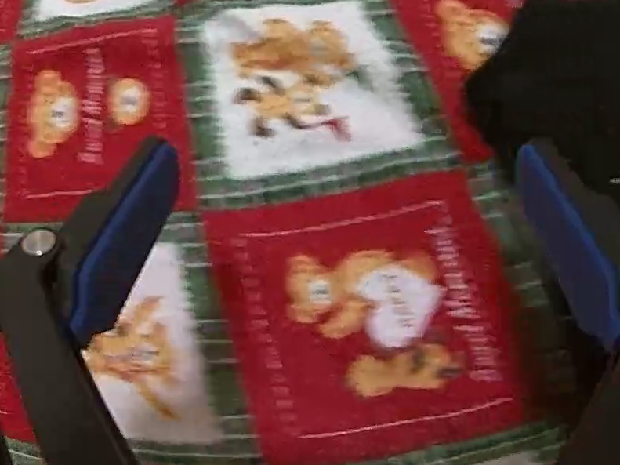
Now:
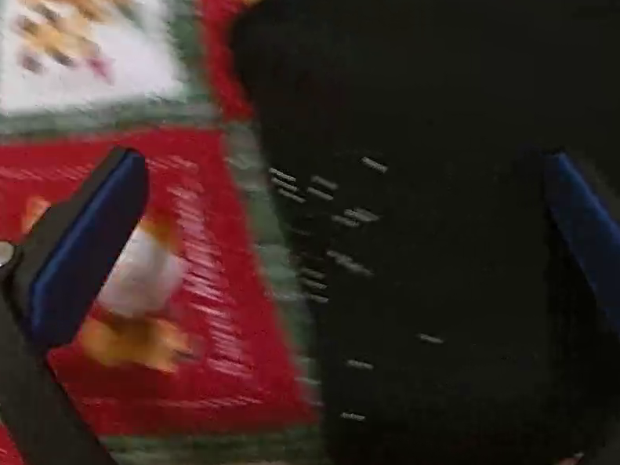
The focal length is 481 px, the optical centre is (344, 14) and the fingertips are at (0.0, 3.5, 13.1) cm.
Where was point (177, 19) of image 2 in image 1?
[404, 76]
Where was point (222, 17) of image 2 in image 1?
[445, 71]
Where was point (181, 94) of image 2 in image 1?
[422, 143]
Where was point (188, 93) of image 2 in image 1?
[427, 142]
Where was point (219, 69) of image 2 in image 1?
[454, 118]
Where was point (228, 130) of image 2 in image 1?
[471, 171]
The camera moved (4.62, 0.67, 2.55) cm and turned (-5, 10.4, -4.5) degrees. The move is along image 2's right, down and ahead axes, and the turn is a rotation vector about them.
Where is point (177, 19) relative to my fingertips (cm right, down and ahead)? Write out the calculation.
Same point in image 1: (404, 76)
Lens distortion: small
Without the rotation = (404, 76) rotated by (5, -10.4, 4.5) degrees = (313, 34)
Disparity in x = 313 - 177 = 136 px
Pixels from centre = 313 - 344 = -31 px
Depth = (focal length × move right - pixels from centre × move ahead) / disparity = (481 × 4.62 - (-31) × 2.55) / 136 = (2222.22 - (-79.05)) / 136 = 2301.27 / 136 = 16.9 cm
Right of the camera ≈ -6.1 cm
Down from the camera ≈ 0.2 cm
From the fingertips = (right, down, depth) - fingertips = (-6.1, 0.2, 16.9) - (0.0, 3.5, 13.1) = (-6.1, -3.3, 3.8) cm
Between the fingers? no
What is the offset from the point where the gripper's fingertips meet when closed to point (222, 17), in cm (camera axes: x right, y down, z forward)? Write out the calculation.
Same point in image 1: (445, 71)
Lens distortion: small
Without the rotation = (445, 71) rotated by (5, -10.4, 4.5) degrees = (353, 32)
Disparity in x = 353 - 222 = 131 px
Pixels from centre = 353 - 344 = 9 px
Depth = (focal length × move right - pixels from centre × move ahead) / disparity = (481 × 4.62 - 9 × 2.55) / 131 = (2222.22 - 22.95) / 131 = 2199.27 / 131 = 16.8 cm
Right of the camera = (x - centre x) × depth / focal length = (222 - 344) × 16.8 / 481 = -4.3 cm
Down from the camera = (y - centre y) × depth / focal length = (17 - 14) × 16.8 / 481 = 0.1 cm
From the fingertips = (right, down, depth) - fingertips = (-4.3, 0.1, 16.8) - (0.0, 3.5, 13.1) = (-4.3, -3.4, 3.7) cm
Between the fingers? no
